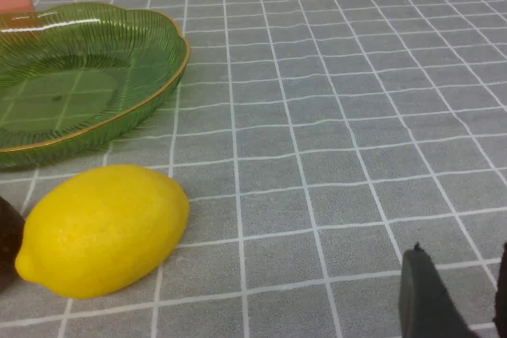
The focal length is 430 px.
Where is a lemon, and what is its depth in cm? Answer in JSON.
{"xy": [102, 229], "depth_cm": 21.3}
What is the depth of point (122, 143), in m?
0.34
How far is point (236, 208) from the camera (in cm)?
29.1
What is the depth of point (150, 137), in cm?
34.8
